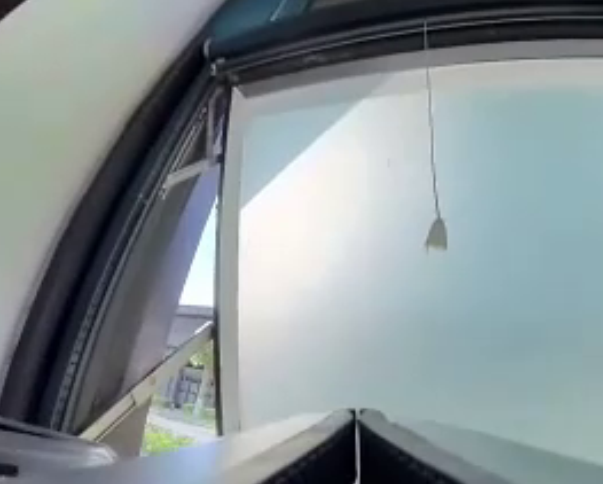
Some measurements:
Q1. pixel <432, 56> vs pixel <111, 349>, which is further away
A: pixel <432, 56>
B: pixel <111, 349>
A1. A: pixel <432, 56>

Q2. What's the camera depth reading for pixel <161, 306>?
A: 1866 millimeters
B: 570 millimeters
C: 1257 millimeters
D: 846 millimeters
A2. B: 570 millimeters

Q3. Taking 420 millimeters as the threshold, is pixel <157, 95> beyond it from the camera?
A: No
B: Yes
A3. B: Yes

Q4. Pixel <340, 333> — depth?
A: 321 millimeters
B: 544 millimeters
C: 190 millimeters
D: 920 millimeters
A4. B: 544 millimeters

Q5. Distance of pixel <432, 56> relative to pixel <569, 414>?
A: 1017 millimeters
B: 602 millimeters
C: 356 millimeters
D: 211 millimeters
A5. B: 602 millimeters

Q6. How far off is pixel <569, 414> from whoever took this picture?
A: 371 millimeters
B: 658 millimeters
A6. A: 371 millimeters

